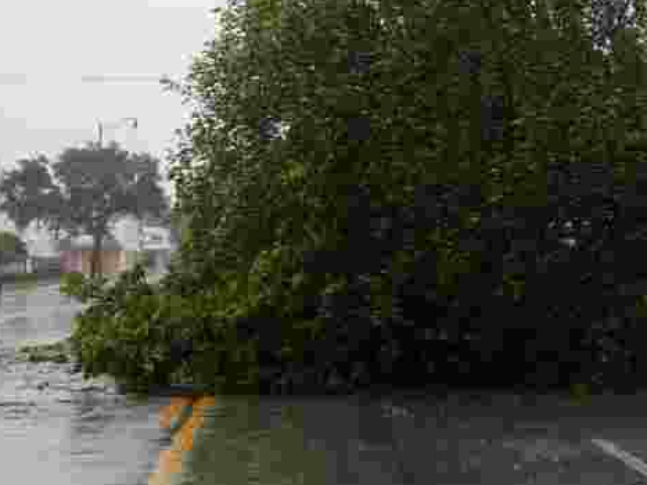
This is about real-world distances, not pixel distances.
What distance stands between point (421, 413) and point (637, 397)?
3521mm

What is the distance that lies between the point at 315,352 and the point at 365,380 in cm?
75

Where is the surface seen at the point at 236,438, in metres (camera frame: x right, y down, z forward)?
(-0.77, 1.74, 13.93)

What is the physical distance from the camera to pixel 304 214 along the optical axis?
1878cm

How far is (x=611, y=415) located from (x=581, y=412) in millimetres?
375

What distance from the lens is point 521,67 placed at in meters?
18.2

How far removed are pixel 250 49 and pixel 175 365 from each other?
3974mm

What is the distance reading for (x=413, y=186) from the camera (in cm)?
1792

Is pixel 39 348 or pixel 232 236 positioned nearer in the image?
pixel 232 236

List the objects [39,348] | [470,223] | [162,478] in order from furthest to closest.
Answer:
[39,348]
[470,223]
[162,478]

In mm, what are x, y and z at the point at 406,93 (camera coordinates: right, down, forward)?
(976, -1753, 18124)

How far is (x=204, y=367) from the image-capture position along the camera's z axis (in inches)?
734

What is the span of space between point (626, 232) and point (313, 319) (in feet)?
13.4

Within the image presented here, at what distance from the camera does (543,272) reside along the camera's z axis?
60.1 ft

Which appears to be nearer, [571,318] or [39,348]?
[571,318]

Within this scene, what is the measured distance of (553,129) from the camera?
58.9ft

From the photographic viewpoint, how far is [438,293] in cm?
1871

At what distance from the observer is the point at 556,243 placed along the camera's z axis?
1865cm

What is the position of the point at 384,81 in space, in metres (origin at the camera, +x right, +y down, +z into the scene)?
(0.71, -1.89, 18.06)

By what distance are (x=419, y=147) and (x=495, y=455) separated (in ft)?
19.6

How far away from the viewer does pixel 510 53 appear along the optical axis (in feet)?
59.8

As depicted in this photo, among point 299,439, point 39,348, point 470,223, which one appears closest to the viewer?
point 299,439

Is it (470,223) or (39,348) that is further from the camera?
(39,348)
